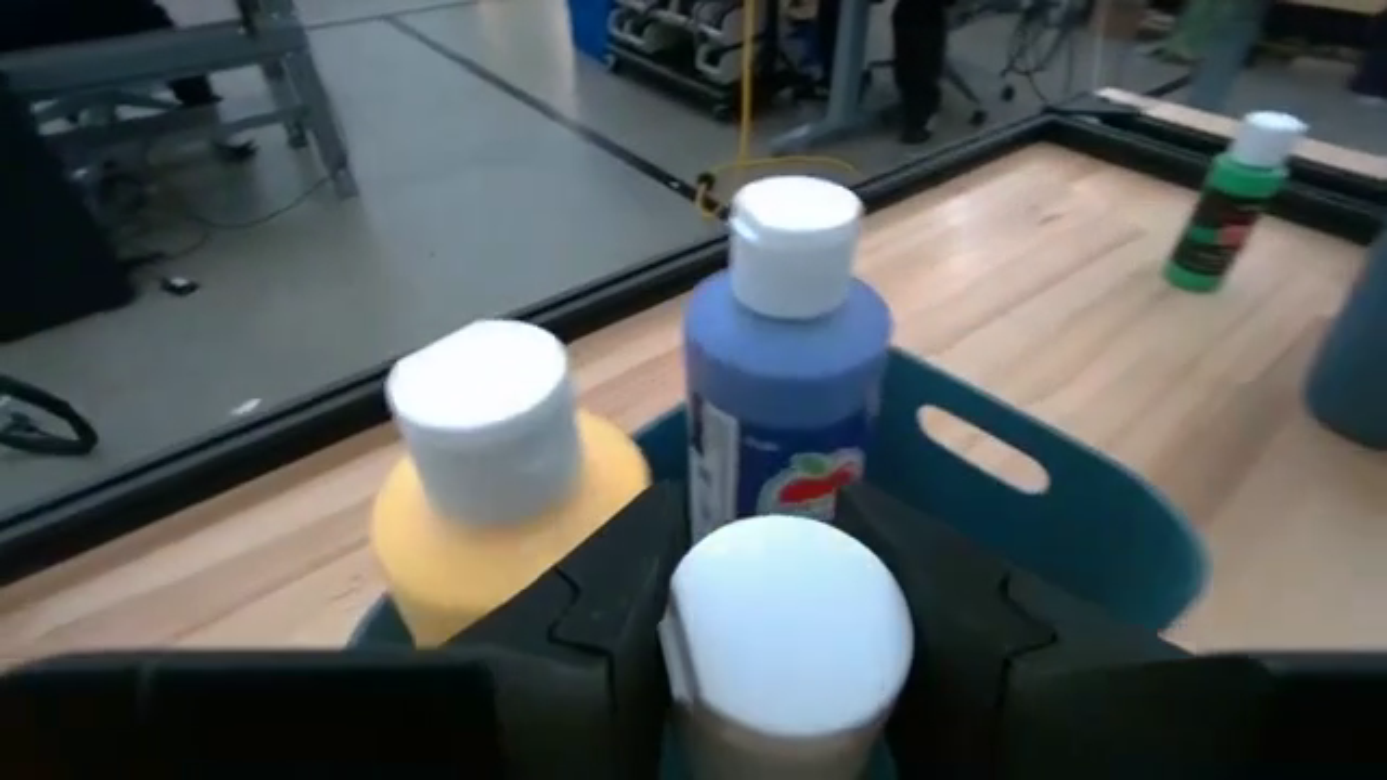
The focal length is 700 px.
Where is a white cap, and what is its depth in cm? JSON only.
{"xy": [796, 213], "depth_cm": 14.5}
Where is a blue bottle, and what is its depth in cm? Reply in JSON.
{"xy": [787, 323], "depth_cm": 15.4}
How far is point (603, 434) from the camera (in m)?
0.130
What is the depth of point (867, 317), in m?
0.161
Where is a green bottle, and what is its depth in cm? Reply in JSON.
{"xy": [1245, 180], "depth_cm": 38.2}
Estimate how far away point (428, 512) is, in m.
0.111
